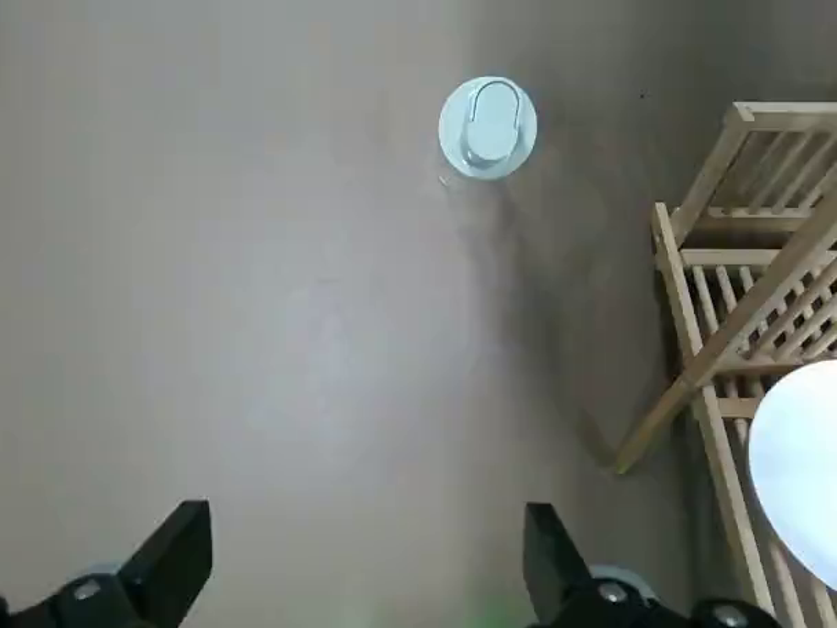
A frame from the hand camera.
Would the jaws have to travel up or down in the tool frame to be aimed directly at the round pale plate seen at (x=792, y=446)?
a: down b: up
a
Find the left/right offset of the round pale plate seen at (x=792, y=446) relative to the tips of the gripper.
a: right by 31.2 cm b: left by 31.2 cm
a
